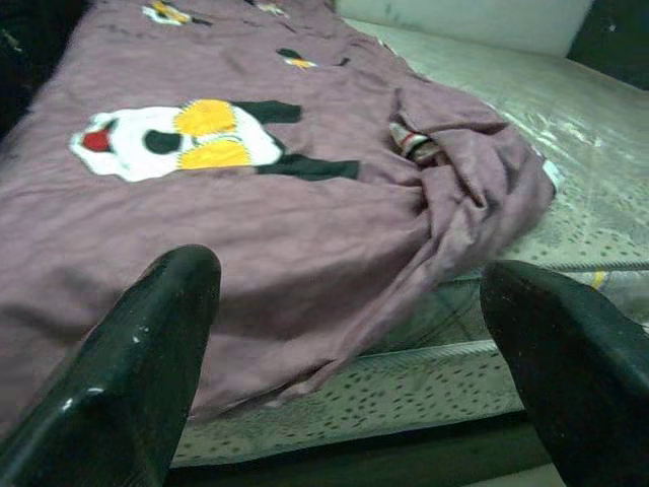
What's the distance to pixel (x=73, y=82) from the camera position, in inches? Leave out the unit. 19.5
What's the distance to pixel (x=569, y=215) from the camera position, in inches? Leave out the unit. 19.7
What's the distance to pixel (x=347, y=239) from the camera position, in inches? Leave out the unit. 11.1
